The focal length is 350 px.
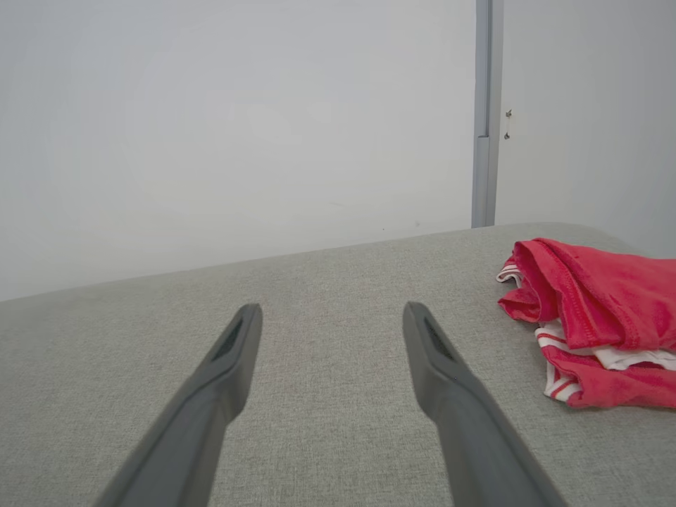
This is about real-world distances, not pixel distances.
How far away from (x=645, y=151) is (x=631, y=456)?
73.5 centimetres

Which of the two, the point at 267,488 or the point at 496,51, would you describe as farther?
the point at 496,51

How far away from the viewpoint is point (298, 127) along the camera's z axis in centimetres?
59.3

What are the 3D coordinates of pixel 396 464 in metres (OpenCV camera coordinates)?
(0.034, 0.124, 0.206)

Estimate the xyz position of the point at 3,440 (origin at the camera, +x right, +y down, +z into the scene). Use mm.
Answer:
(-262, 147, 252)

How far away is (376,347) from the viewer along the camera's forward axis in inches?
11.24

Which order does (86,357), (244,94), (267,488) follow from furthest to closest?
(244,94)
(86,357)
(267,488)

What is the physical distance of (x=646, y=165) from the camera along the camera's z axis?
70.0cm

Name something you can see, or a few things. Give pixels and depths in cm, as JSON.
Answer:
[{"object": "garment", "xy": [634, 331], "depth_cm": 21.6}, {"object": "post", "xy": [483, 113], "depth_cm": 62.0}]

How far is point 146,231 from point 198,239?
101 millimetres

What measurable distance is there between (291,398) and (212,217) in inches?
18.93

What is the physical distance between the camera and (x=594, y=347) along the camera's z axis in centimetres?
23.2

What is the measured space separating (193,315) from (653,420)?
0.38 m

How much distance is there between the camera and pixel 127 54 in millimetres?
524

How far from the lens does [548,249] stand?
0.28 m

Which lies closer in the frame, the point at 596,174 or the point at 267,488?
the point at 267,488

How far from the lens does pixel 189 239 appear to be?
0.67 metres

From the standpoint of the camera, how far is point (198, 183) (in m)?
0.62
